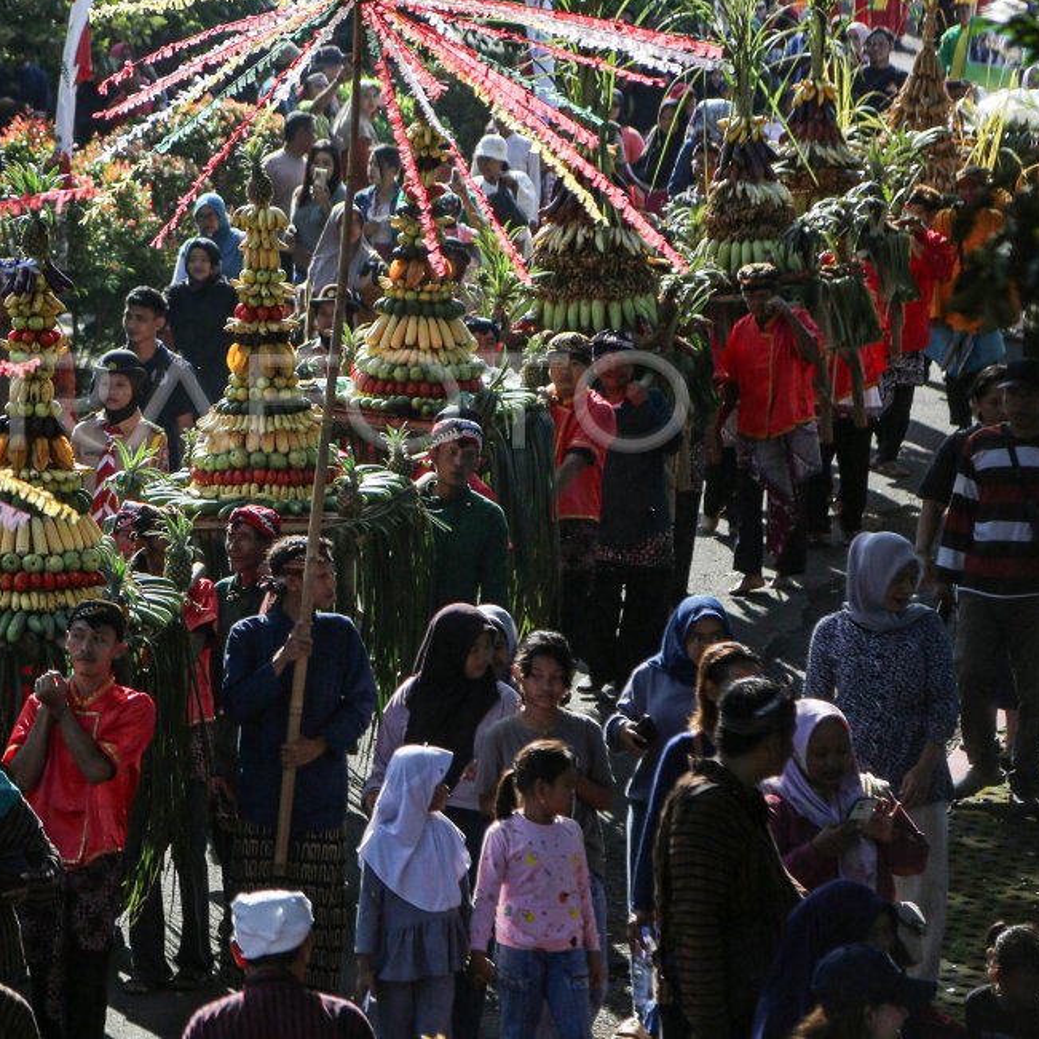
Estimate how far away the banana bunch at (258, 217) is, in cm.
2123.4
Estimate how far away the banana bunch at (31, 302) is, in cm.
1787.5
